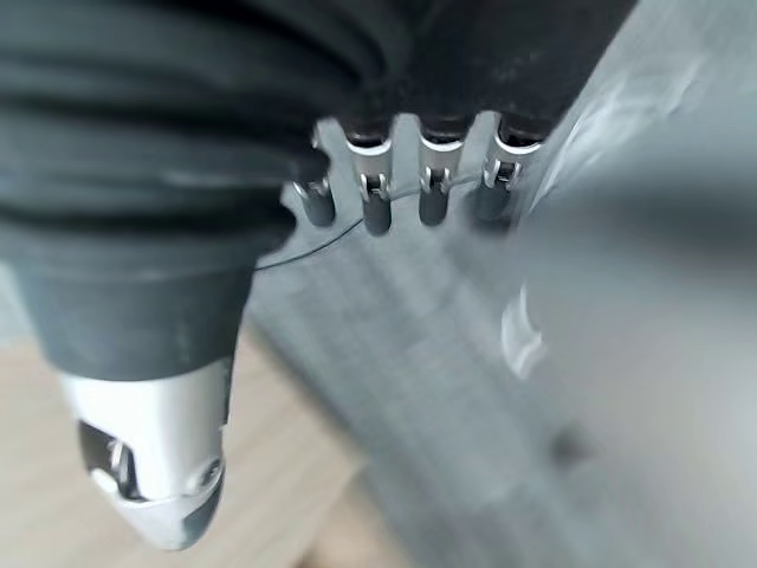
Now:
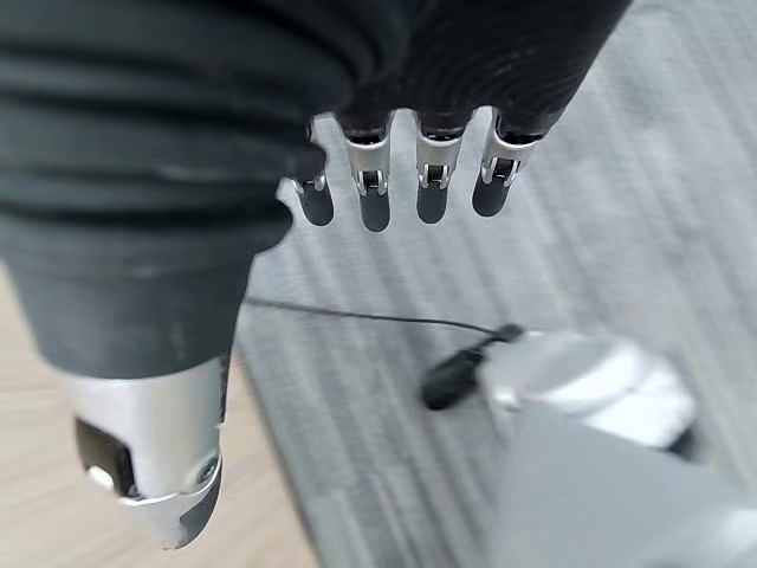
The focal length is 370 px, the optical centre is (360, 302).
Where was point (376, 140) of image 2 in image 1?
on the gripper
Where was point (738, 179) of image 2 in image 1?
[680, 59]
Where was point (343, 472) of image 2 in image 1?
[353, 408]
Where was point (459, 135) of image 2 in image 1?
on the gripper
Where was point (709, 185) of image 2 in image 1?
[647, 74]
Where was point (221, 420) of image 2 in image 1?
on the gripper
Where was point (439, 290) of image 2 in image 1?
[397, 246]
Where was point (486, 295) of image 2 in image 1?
[439, 241]
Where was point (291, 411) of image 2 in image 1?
[303, 369]
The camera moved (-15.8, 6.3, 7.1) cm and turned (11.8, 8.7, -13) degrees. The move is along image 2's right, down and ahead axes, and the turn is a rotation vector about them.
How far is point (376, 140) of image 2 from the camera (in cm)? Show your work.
Match in image 1: it moves with the camera, so can't triangulate
Estimated depth ~ 12.3 cm
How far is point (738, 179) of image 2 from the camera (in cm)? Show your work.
Match in image 1: (680, 59)
Lens distortion: small
Without the rotation = (680, 59) rotated by (-11.8, -8.7, 13) degrees = (602, 231)
Parallax in x = 602 - 738 = -136 px
Pixels from centre = 602 - 360 = 242 px
Depth = (focal length * move right - pixels from centre * move ahead) / parallax = (370 * (-15.8) - 242 * 7.1) / (-136) = (-5846 - 1718.2) / (-136) = -7564.2 / (-136) = 55.6 cm
